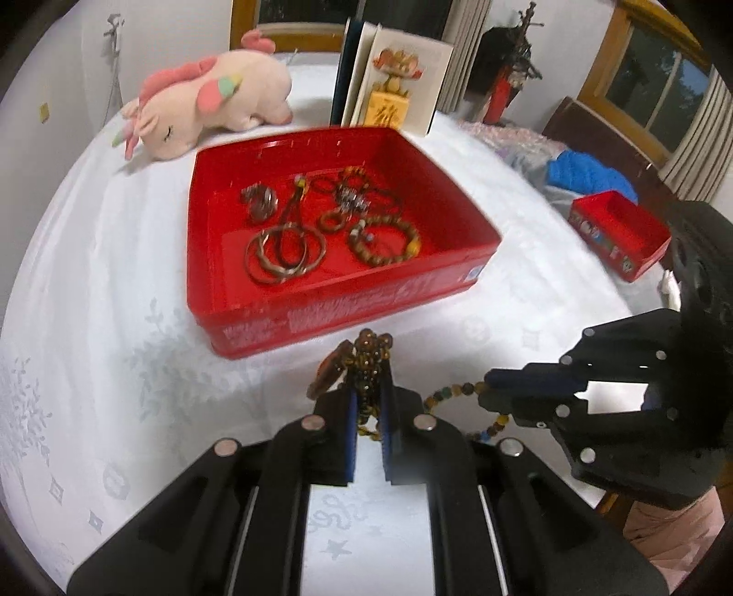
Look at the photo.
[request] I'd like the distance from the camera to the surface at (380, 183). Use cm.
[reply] The surface at (380, 183) sits about 35.0 cm away.
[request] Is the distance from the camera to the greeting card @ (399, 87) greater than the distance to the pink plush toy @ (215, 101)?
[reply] Yes
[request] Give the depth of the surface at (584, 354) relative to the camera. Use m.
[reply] About 0.124 m.
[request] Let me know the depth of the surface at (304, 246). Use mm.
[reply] It's 254 mm away.
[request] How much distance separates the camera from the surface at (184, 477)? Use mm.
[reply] Looks like 52 mm.
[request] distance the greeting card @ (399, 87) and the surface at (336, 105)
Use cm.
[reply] Somewhere around 12.1 cm.
